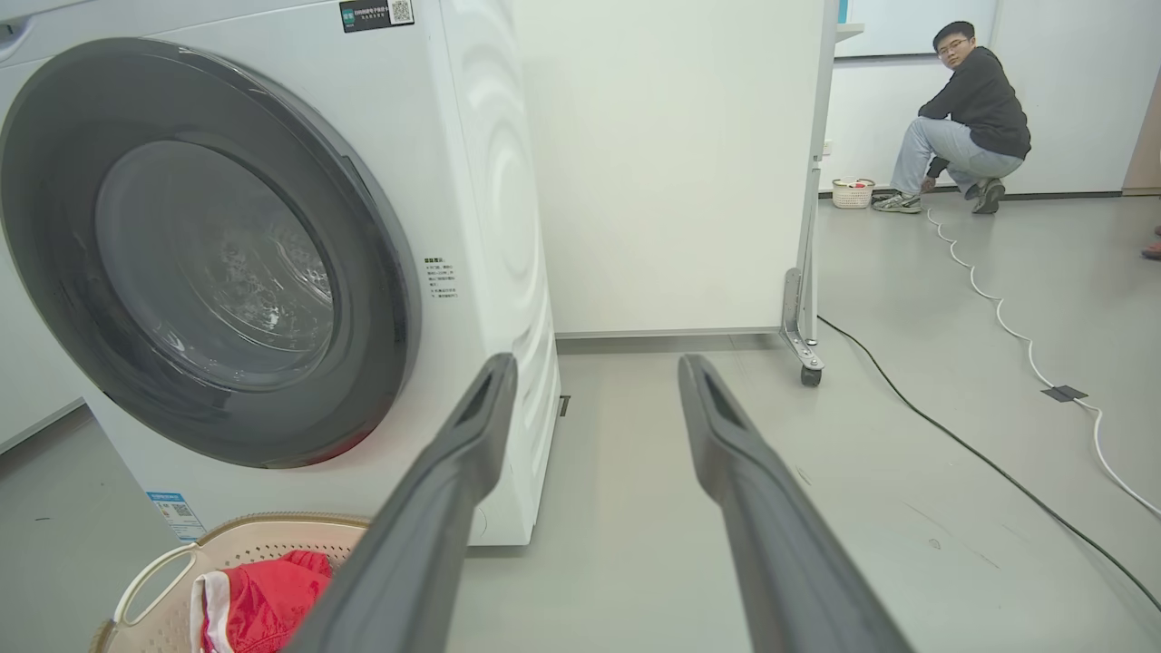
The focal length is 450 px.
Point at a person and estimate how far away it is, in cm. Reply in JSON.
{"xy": [970, 110], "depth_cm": 187.3}
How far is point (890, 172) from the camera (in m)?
2.518
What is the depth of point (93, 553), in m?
0.699
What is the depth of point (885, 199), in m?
2.238
